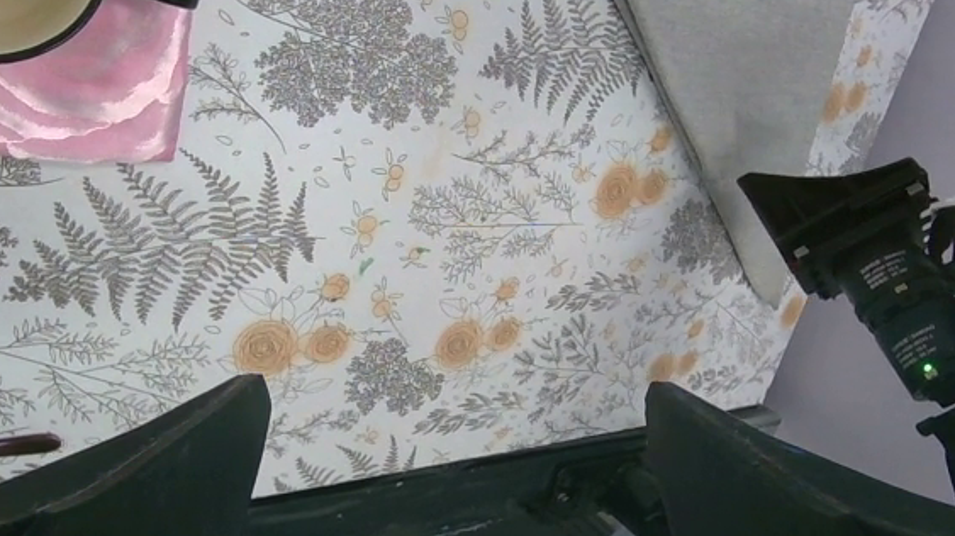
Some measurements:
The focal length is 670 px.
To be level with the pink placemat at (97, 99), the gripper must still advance 17.7 centimeters.
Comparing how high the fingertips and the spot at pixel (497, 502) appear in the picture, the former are higher.
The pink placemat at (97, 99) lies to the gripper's left.
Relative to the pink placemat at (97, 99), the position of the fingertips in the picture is lower.
